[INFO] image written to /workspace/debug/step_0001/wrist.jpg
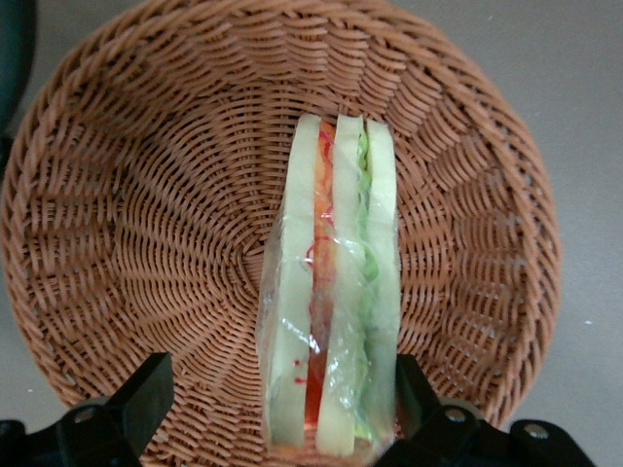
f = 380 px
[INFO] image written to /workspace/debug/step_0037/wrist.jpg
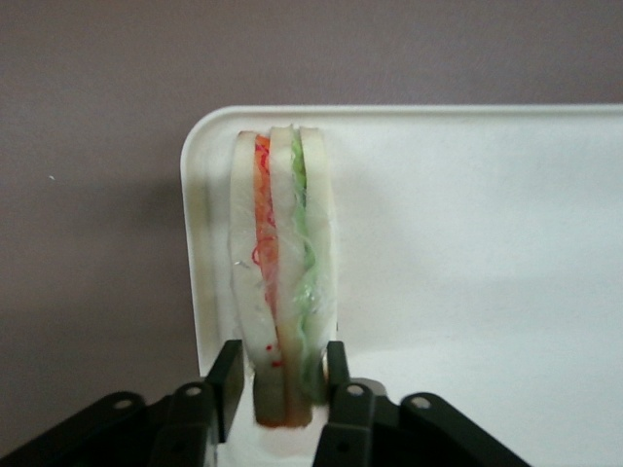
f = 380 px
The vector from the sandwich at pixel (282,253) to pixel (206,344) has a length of 5.3 inches.
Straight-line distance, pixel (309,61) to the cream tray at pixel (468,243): 5.8 inches.
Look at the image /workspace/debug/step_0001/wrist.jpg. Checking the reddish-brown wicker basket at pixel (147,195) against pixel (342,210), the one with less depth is pixel (342,210).
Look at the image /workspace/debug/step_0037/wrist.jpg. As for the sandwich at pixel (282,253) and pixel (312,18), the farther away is pixel (312,18).
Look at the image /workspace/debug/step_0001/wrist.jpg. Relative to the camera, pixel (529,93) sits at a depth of 8.2 inches.
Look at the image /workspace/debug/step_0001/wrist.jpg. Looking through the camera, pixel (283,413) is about 5.1 inches away.
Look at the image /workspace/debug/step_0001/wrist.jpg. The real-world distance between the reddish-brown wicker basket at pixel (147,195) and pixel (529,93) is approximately 9.0 inches.
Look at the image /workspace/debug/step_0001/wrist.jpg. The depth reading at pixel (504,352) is 7.6 inches.
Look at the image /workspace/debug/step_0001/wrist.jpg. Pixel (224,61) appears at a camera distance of 7.6 inches.
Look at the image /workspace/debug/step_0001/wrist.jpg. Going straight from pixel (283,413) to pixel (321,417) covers 0.5 inches.
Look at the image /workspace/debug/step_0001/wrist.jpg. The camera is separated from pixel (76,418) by 4.0 inches.
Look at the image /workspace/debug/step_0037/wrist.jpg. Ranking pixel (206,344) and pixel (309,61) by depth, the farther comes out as pixel (206,344).
